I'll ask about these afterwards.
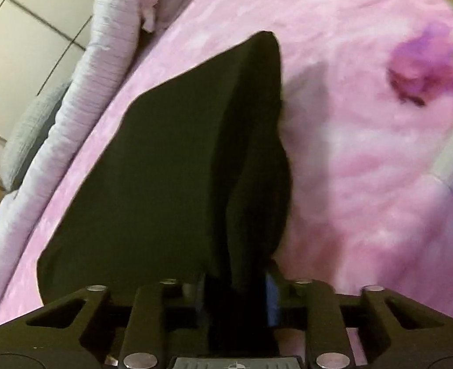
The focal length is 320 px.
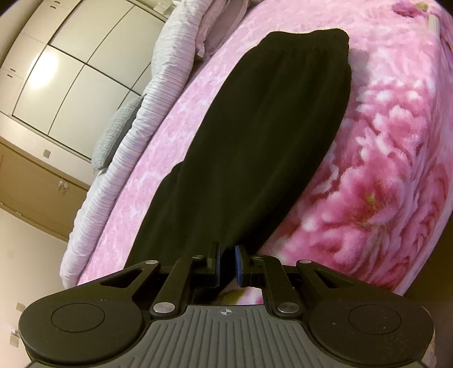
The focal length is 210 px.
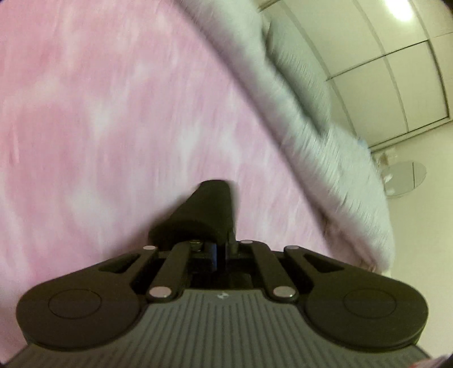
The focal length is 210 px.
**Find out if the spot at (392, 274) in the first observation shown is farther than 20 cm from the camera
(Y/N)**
N

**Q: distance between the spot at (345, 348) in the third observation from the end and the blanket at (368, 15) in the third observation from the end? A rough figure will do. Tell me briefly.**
I'd say 24 cm.

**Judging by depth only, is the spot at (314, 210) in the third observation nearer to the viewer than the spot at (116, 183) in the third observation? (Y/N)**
N

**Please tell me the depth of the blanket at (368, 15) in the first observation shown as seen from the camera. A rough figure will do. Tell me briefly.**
The depth is 21 cm.

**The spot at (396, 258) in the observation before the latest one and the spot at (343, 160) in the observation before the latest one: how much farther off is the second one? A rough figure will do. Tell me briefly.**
It's 5 cm deeper.

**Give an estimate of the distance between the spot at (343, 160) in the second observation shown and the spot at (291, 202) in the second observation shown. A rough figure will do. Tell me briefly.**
6 cm

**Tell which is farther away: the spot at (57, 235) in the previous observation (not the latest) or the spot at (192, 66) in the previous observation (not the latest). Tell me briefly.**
Farther: the spot at (57, 235) in the previous observation (not the latest)

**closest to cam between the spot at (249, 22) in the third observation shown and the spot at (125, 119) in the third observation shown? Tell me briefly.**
The spot at (125, 119) in the third observation shown is closest.

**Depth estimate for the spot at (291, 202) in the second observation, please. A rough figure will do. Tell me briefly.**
Roughly 16 cm.

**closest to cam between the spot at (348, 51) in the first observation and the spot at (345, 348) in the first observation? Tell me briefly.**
The nearer one is the spot at (345, 348) in the first observation.

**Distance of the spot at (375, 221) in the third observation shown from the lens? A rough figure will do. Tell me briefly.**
It's 68 cm away.

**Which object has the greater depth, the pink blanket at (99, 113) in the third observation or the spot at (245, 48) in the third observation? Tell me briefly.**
The more distant is the spot at (245, 48) in the third observation.

